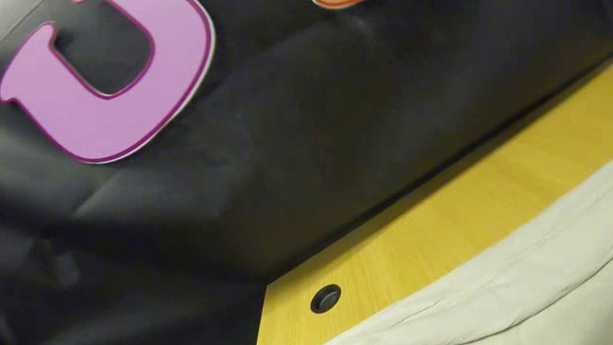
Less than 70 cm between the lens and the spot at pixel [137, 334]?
yes
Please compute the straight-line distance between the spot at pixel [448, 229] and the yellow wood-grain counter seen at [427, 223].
about 5 cm
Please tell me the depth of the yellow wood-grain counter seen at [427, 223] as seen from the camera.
about 41 cm
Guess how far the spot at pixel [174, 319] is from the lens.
about 47 cm
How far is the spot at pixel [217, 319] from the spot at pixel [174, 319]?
about 9 cm
